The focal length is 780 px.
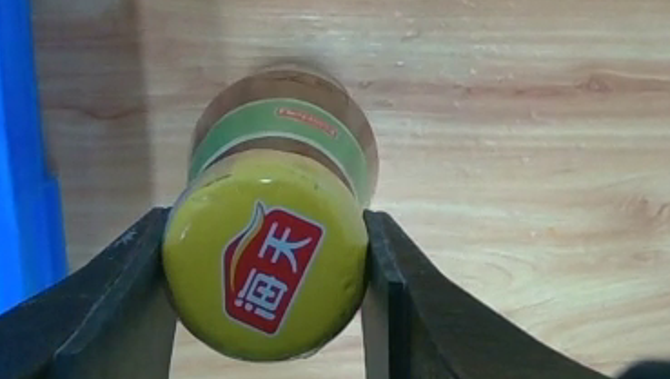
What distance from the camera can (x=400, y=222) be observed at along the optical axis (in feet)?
1.088

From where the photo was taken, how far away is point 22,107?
0.865ft

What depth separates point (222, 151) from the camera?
0.475ft

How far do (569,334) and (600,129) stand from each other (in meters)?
0.090

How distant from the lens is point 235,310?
0.122m

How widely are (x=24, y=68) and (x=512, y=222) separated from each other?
206 mm

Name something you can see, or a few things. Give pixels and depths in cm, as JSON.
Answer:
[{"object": "dark sauce bottle", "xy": [269, 269], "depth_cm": 12.2}]

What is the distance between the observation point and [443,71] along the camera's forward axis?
32.2cm

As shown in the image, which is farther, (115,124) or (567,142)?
(567,142)

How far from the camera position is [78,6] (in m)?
0.299

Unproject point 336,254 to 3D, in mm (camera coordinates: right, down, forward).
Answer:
(0, 10, 123)

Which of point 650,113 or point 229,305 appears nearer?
point 229,305

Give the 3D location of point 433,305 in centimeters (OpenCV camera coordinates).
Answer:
(1.2, 1.4, 9.7)

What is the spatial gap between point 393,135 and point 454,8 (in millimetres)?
58

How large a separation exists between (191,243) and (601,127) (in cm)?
25.6

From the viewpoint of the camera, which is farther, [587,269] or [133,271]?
[587,269]

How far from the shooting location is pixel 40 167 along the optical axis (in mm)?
289

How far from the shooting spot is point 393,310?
0.327 feet
